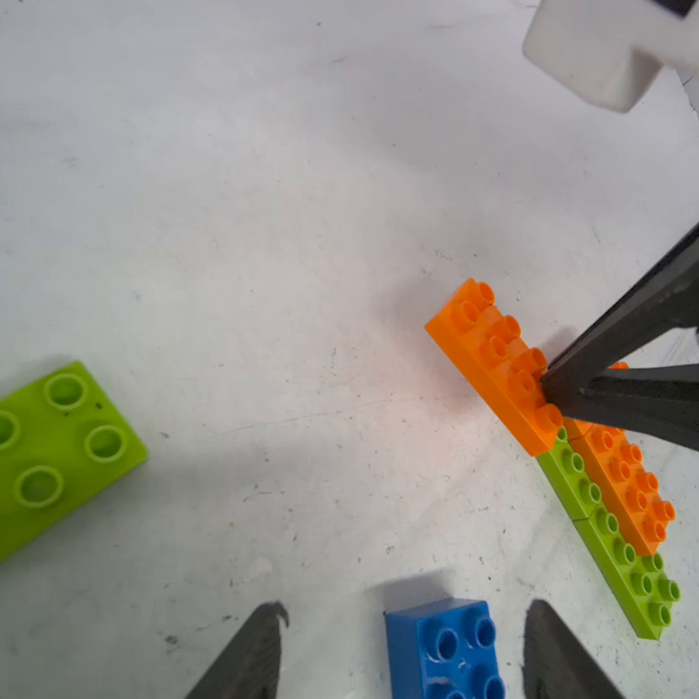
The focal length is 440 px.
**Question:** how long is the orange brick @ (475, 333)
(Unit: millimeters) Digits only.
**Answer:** 60

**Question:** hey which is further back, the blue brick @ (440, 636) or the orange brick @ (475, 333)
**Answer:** orange brick

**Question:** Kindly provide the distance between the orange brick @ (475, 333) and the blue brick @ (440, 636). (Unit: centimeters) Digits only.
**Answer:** 9.6

